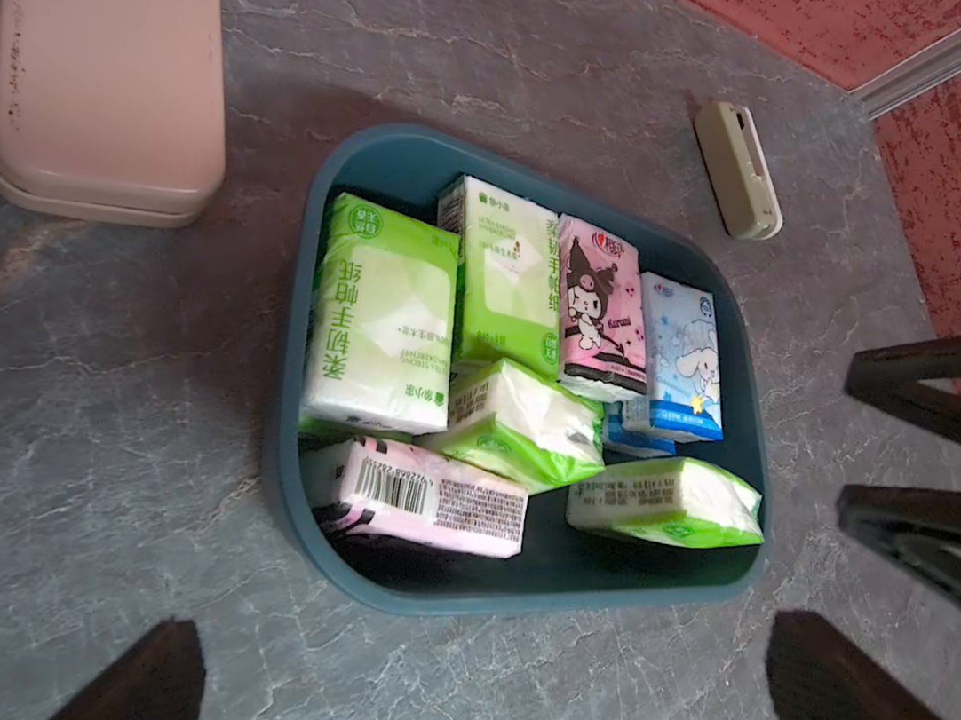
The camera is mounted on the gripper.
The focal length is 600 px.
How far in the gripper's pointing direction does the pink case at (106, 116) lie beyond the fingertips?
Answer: Approximately 147 millimeters.
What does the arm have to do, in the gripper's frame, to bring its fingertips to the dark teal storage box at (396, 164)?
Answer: 36 millimeters left, 27 millimeters up, 176 millimeters forward.
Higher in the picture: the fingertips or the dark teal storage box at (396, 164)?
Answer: The dark teal storage box at (396, 164).
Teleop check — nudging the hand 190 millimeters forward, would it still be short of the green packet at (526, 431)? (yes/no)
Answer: No.
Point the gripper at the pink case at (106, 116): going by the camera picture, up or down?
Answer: Up.
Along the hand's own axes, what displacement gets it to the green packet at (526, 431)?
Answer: 14 millimeters right, 43 millimeters down, 107 millimeters forward.
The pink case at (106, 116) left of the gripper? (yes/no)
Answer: Yes.
